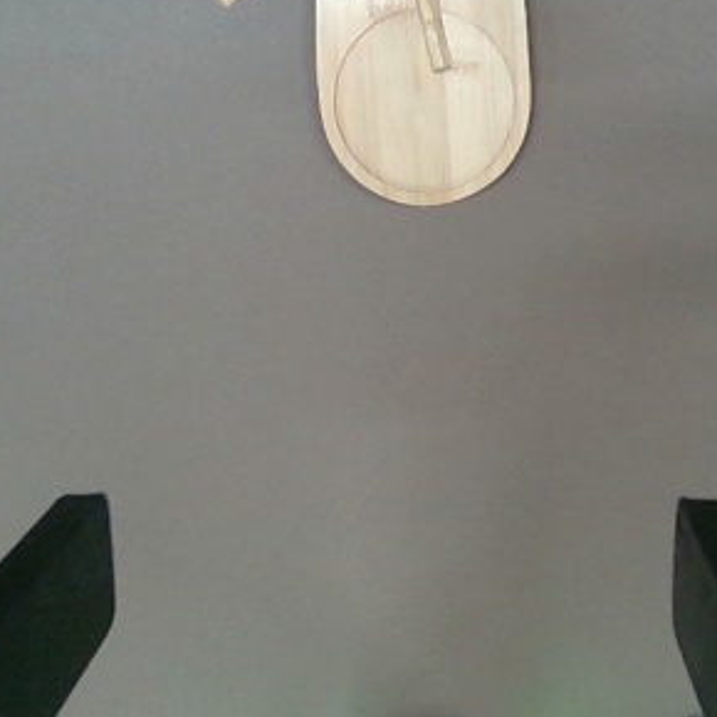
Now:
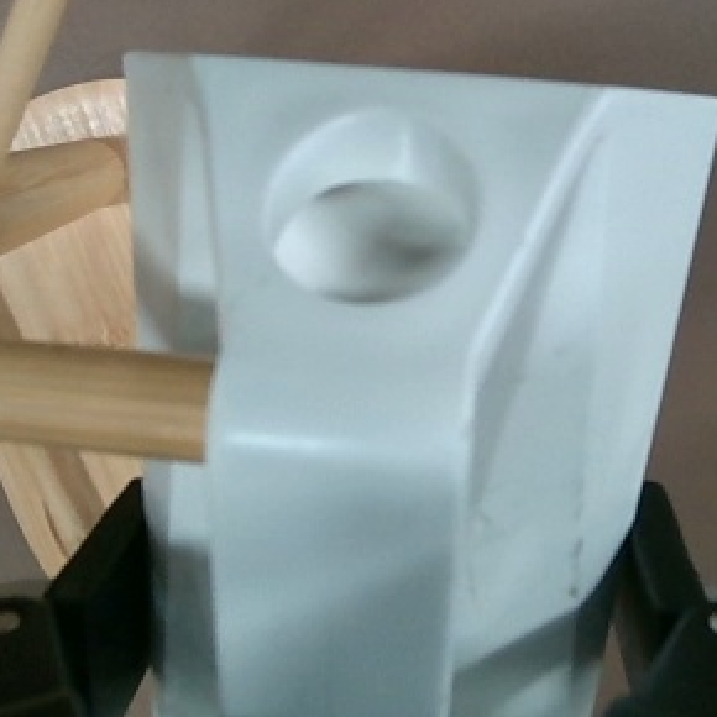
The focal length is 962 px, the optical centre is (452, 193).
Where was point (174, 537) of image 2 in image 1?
moved
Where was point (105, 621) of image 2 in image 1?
on the gripper
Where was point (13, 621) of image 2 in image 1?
on the gripper
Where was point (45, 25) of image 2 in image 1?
out of view
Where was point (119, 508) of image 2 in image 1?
on the gripper
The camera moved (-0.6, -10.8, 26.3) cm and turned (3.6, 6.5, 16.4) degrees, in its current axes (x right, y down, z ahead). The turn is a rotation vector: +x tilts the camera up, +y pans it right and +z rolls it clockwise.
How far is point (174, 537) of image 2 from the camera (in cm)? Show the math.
Match in image 1: it moved, so can't triangulate
Depth: about 12.3 cm
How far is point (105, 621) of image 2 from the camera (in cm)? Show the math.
Match in image 1: it moves with the camera, so can't triangulate
Depth: about 12.4 cm
